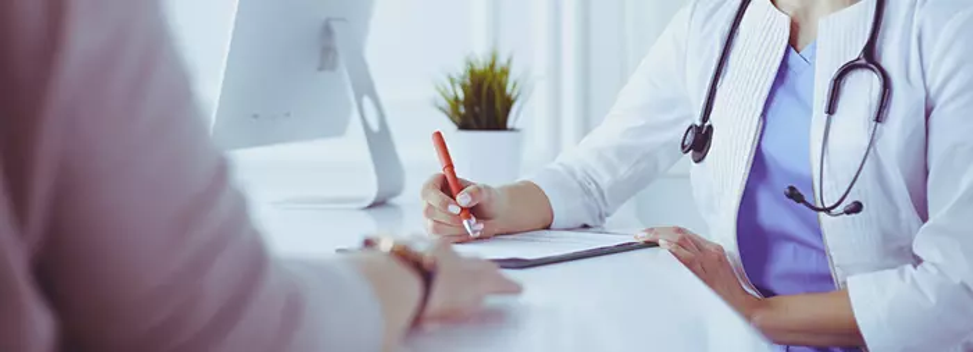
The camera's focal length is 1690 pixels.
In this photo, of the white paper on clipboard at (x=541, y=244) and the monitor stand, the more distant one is the monitor stand.
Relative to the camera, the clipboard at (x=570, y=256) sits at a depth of 187 centimeters.
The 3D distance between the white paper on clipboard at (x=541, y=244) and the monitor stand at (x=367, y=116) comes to 59 centimeters.
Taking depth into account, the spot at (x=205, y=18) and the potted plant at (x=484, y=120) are 68 centimeters apart.
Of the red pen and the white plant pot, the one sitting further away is the white plant pot.
